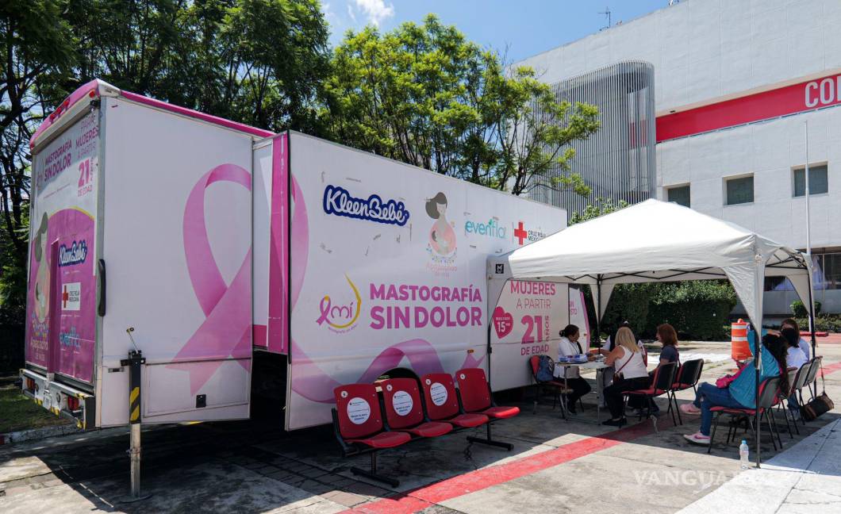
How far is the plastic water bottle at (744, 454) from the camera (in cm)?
594.5
